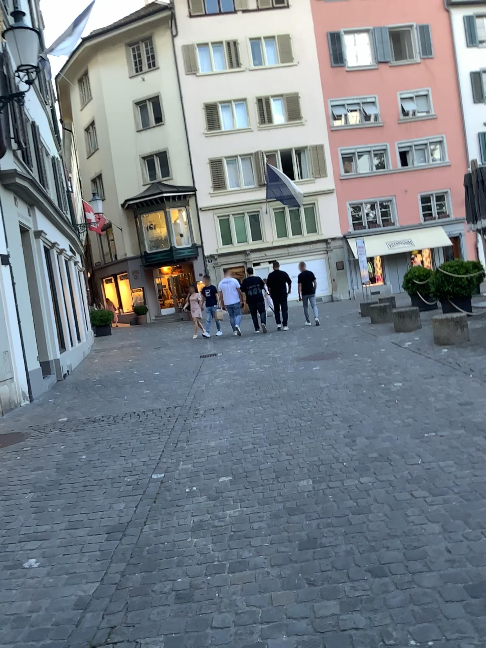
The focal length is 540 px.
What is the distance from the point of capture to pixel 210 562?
2.56m

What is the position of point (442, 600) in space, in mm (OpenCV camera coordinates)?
(748, 1053, 2008)

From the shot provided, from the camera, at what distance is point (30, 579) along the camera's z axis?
2633 mm

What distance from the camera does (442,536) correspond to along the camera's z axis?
2457 millimetres

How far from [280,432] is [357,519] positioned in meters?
1.77

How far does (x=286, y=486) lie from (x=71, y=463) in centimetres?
202

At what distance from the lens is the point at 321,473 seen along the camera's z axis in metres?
3.45

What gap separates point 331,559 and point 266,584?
0.32 meters

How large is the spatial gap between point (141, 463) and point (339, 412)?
5.77 feet

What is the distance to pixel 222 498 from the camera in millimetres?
3309

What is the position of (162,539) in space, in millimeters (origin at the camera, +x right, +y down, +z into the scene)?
(-427, 1188, 2887)

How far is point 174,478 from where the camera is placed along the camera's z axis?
12.5ft

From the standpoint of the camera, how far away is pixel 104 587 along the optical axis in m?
2.50

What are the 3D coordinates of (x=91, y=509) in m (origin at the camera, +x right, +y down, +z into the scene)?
(-0.96, 1.23, 3.45)

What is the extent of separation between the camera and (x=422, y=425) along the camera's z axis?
411 centimetres

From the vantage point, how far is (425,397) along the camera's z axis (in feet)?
15.7
